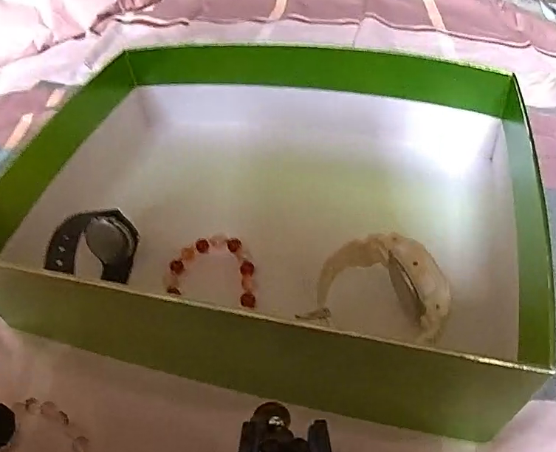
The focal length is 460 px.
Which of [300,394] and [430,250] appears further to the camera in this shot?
[430,250]

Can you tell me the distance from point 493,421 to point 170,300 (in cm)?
13.0

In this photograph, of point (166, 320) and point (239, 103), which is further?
point (239, 103)

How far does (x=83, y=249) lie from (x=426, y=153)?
23.5 cm

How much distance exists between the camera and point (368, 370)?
0.147 m

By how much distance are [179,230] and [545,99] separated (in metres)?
0.339

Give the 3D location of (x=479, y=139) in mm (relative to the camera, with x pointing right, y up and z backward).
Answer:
(134, 64, -284)

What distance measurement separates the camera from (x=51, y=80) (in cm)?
48.3

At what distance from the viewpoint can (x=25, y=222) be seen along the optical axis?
24.8 centimetres

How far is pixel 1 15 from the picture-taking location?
1.750ft

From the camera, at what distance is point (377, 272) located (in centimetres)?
23.7

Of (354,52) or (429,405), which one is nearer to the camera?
(429,405)

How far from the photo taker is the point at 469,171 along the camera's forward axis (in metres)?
0.290

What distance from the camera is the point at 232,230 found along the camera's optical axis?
26.9cm

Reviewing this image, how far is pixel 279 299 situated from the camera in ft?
0.758

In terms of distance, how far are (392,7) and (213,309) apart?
52.5cm

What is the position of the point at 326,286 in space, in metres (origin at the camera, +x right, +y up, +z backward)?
(0.023, -0.029, -0.217)

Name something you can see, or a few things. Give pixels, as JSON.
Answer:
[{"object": "pale pink bead bracelet", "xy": [66, 430]}]
